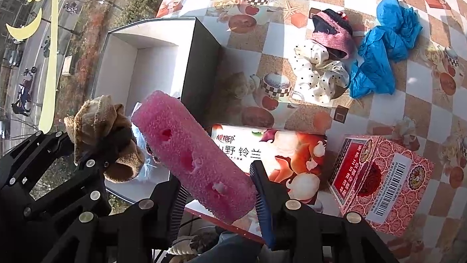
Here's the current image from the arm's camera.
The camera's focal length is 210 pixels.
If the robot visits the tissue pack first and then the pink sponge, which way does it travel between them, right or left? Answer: left
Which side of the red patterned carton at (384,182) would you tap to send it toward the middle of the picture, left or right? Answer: right
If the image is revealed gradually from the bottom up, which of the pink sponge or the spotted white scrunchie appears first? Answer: the pink sponge
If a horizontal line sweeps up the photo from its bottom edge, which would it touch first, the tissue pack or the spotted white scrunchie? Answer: the tissue pack
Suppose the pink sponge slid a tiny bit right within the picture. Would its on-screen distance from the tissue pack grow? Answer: no
